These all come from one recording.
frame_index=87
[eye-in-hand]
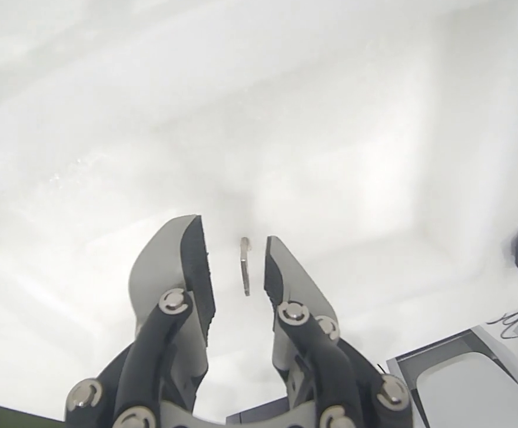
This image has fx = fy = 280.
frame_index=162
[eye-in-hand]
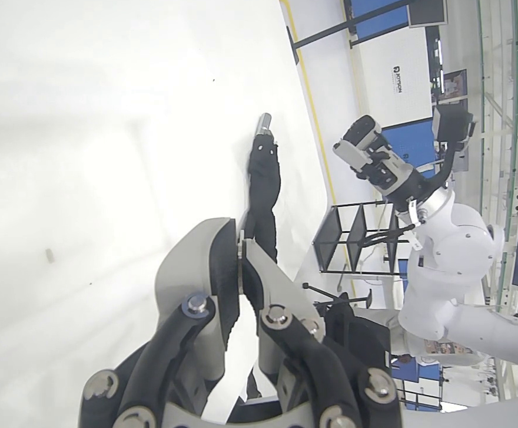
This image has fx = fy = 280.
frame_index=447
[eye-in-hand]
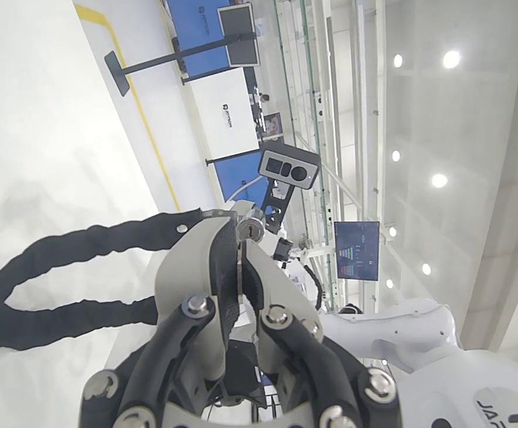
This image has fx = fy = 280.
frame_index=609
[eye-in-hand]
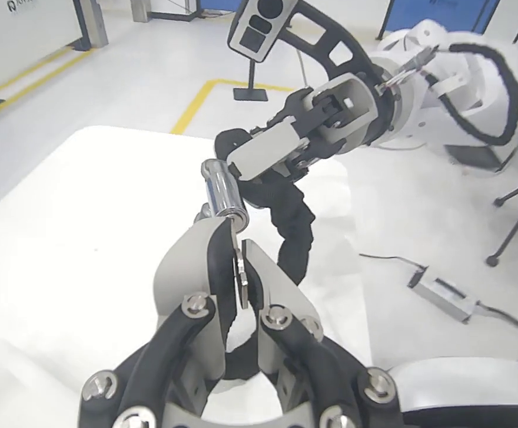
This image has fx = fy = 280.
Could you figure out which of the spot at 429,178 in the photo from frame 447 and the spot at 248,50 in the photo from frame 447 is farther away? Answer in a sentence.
Of the spot at 429,178 in the photo from frame 447 and the spot at 248,50 in the photo from frame 447, the more distant from the viewpoint is the spot at 429,178 in the photo from frame 447.
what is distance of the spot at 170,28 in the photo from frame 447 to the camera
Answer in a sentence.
The camera sees the spot at 170,28 in the photo from frame 447 at a depth of 410.4cm.
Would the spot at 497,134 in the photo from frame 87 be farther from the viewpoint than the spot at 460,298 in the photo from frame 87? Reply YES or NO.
NO
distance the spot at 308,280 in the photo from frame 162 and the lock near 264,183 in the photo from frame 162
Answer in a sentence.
As the crow flies, the spot at 308,280 in the photo from frame 162 to the lock near 264,183 in the photo from frame 162 is 208.5cm.
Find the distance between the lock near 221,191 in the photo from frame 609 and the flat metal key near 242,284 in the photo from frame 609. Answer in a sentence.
The lock near 221,191 in the photo from frame 609 and the flat metal key near 242,284 in the photo from frame 609 sit about 6.0cm from each other.
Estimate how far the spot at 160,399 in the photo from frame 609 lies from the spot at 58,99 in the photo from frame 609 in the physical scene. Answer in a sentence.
The distance from the spot at 58,99 in the photo from frame 609 to the spot at 160,399 in the photo from frame 609 is 294.1cm.
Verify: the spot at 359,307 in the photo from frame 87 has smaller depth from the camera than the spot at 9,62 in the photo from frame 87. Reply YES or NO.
NO
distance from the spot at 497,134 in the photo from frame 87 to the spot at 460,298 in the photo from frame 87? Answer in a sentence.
The straight-line distance between the spot at 497,134 in the photo from frame 87 and the spot at 460,298 in the photo from frame 87 is 20.2cm.
